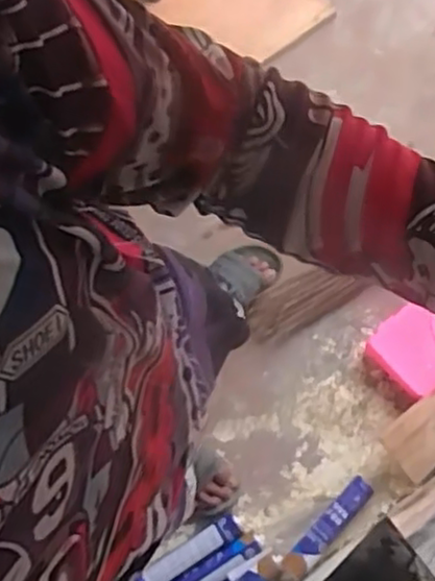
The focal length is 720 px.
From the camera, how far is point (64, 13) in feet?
0.93

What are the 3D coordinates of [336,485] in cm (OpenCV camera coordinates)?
(22.9, 37.3, 138.5)

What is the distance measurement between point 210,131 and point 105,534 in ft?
0.83

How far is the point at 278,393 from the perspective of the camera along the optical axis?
144.1cm

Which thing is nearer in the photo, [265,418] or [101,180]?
[101,180]

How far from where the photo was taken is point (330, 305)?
1.45 meters

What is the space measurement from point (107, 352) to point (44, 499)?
0.07 m

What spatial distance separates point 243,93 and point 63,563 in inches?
10.58

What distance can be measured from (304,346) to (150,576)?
0.52 meters

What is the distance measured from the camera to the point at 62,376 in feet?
1.09

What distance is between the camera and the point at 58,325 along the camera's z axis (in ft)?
1.02

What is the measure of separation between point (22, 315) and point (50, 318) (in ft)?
0.06

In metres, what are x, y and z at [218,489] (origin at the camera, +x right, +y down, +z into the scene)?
(0.005, 0.375, 1.388)

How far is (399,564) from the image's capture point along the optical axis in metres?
0.41

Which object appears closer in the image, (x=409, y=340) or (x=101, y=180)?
(x=101, y=180)

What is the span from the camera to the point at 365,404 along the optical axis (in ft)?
4.64

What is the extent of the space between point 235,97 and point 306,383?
1.12 meters

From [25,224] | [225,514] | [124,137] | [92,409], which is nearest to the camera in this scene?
[25,224]

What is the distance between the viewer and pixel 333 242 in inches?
15.16

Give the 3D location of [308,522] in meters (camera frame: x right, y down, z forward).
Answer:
(0.173, 0.436, 1.374)

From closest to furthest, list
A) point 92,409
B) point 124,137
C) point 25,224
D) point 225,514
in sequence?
1. point 25,224
2. point 124,137
3. point 92,409
4. point 225,514

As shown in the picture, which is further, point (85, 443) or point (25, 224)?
point (85, 443)

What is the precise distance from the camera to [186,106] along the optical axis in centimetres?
34.8
